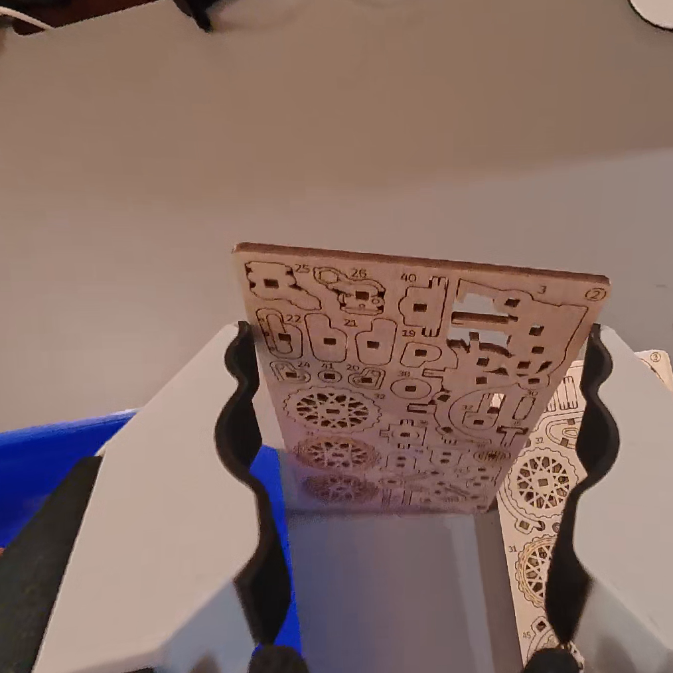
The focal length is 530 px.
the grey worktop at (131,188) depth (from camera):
35 cm
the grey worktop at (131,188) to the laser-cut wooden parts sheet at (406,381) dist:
25 cm
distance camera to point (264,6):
35 cm
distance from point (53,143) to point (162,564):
36 cm
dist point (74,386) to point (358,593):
19 cm
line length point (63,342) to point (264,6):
23 cm
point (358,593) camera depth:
26 cm
